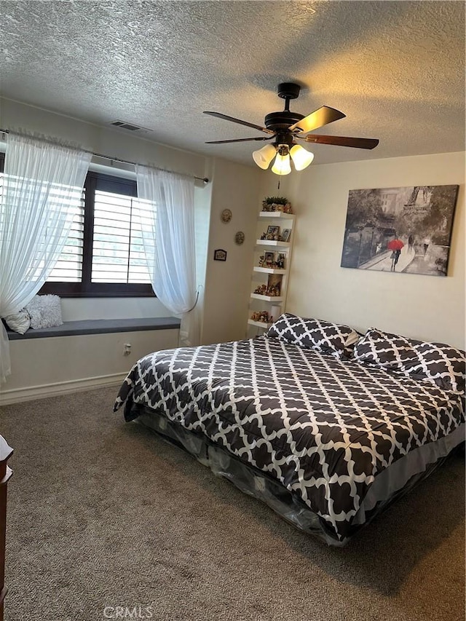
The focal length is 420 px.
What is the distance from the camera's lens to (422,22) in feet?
5.79

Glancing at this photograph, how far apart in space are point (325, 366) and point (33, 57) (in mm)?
2958

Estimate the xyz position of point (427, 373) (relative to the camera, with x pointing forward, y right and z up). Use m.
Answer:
(3.32, 1.55, -0.50)

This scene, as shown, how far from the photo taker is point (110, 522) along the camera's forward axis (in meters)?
2.24

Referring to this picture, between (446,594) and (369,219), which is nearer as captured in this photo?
(446,594)

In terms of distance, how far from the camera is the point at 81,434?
3.16 metres

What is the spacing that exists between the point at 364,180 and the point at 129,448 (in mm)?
3314

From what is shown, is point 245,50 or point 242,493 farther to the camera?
point 242,493

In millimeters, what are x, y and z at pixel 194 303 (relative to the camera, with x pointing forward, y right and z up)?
(4703, -438, 74)

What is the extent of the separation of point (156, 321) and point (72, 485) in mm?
2386

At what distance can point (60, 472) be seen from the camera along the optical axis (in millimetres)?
2650

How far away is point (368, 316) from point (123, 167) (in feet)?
9.30

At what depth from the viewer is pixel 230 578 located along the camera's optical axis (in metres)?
1.95

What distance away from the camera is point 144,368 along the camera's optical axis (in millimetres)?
3277

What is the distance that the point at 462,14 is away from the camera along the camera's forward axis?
5.53 ft

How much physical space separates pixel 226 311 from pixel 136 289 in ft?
3.55

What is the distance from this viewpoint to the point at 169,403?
9.90 ft

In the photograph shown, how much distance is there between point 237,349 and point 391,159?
2333mm

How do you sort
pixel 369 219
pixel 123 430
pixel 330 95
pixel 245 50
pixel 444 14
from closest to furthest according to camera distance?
pixel 444 14 → pixel 245 50 → pixel 330 95 → pixel 123 430 → pixel 369 219

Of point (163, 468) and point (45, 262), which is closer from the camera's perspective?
point (163, 468)

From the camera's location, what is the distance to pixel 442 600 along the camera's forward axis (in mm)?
1924

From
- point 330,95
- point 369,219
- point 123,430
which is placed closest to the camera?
point 330,95

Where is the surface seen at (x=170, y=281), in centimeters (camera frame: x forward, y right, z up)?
(447, -67, 31)
